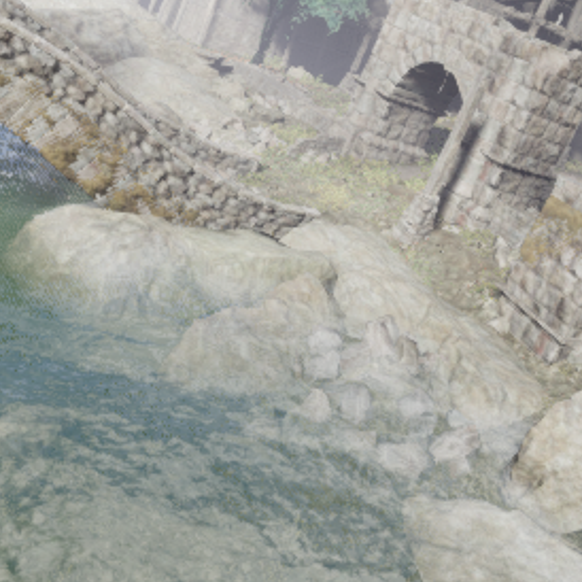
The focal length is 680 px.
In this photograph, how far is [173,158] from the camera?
51.0 ft

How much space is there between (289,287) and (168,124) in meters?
7.04

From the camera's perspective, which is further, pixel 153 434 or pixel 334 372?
pixel 334 372

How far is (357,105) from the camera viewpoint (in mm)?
23463

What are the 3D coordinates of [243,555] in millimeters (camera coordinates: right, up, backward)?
(-514, -3299, -9960)

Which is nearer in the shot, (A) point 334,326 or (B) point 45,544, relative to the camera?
(B) point 45,544

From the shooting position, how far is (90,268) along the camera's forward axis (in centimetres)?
1406

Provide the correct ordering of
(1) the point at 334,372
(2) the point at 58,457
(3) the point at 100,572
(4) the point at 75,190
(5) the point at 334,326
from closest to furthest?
1. (3) the point at 100,572
2. (2) the point at 58,457
3. (1) the point at 334,372
4. (5) the point at 334,326
5. (4) the point at 75,190

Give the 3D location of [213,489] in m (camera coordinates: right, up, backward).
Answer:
(-1.00, -2.70, -10.85)

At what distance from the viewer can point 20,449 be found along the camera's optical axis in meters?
10.6

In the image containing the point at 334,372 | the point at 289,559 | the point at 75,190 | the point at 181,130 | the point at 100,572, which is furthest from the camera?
the point at 181,130

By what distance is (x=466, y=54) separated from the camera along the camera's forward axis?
65.2 ft

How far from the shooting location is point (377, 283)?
634 inches

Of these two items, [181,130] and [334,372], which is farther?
[181,130]

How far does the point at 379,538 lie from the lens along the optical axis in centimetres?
1053

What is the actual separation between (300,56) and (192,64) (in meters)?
18.4

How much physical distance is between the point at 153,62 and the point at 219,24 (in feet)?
53.4

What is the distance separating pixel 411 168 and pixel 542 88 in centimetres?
657

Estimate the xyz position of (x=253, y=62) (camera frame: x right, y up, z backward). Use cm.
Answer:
(-224, 1388, -4001)

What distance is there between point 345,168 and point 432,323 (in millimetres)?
8360

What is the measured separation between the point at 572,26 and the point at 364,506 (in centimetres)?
2683

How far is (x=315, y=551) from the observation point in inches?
402

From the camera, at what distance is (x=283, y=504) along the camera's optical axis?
35.5 ft
